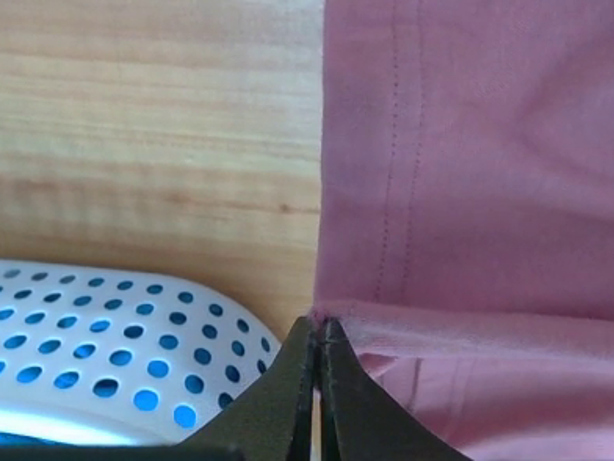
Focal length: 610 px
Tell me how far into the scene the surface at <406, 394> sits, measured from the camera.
Approx. 23.3 centimeters.
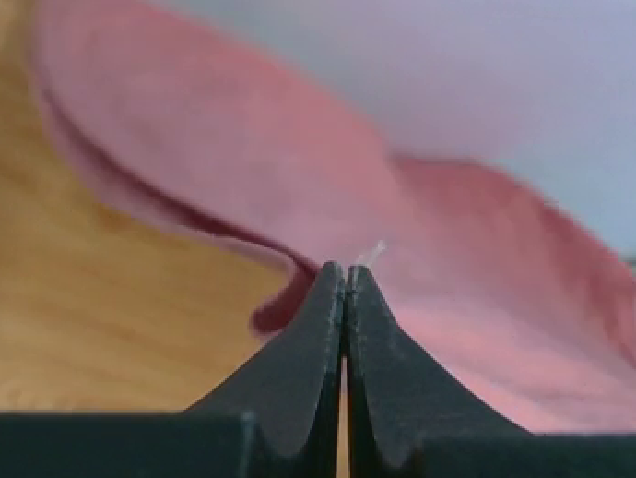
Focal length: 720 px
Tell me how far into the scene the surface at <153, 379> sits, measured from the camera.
Approx. 64.6 centimeters.
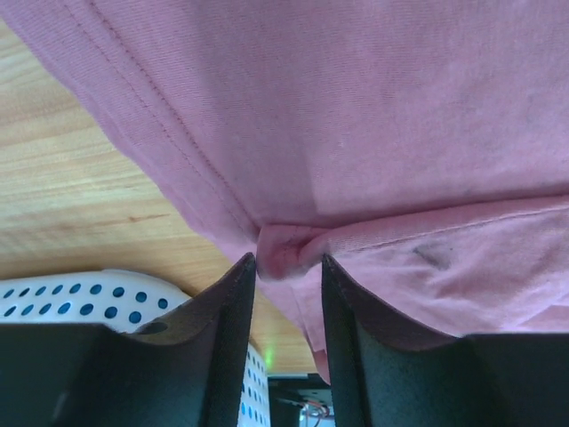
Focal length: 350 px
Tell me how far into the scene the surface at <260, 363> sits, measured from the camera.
Approx. 26.9 centimeters.
